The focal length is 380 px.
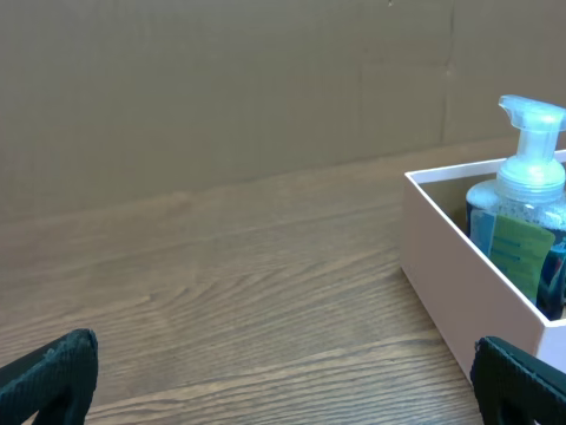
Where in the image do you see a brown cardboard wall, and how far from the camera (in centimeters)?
[204, 93], 54.4 centimeters

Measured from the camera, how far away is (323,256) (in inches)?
16.35

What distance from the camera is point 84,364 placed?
0.090m

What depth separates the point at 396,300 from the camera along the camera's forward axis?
34.5 cm

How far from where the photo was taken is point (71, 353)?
8.5cm

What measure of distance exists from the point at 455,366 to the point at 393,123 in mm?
426

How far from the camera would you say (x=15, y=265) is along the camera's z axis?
47.6 cm

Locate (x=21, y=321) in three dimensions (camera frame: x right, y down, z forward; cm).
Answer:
(-26.0, 10.9, 38.0)

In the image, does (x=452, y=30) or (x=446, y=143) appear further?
(x=446, y=143)

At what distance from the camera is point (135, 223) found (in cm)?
53.3

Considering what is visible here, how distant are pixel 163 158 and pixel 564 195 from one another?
49.5 cm

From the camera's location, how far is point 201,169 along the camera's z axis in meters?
0.595

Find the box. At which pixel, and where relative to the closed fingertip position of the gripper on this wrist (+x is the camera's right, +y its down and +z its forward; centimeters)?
(464, 272), offset (11.9, 0.5, 15.4)

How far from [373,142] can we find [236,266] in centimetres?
33.3

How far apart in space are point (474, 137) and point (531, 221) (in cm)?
44.5

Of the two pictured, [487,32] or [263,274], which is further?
[487,32]

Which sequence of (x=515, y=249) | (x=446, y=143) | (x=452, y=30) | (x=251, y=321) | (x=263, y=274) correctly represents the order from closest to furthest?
(x=515, y=249), (x=251, y=321), (x=263, y=274), (x=452, y=30), (x=446, y=143)

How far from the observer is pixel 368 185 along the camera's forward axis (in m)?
0.551

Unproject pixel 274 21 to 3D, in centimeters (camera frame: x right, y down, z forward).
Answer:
(-1.2, -25.7, 51.5)
